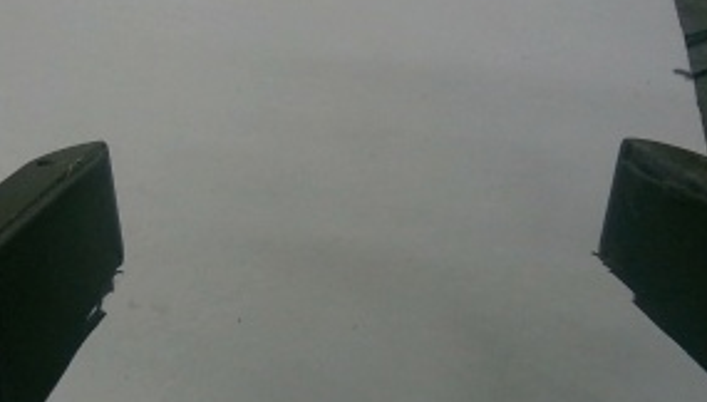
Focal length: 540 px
<question>From the camera, how far is the spot at (286,207), in millimeters? Just the number.</question>
<answer>138</answer>
<question>From the camera, how far is the spot at (127,162), in millimeters? Just the number.</question>
<answer>144</answer>
<question>From the camera, how far is the spot at (656,48), in millimeters? Just the number.</question>
<answer>162</answer>
<question>From the camera, how far is the spot at (487,28), in millimeters? Just the number.</question>
<answer>166</answer>
<question>From the camera, how far is the spot at (177,356), in millimeters? Just the number.</question>
<answer>121</answer>
<question>From the camera, how far is the spot at (430,333), in millimeters? Just the number.</question>
<answer>124</answer>
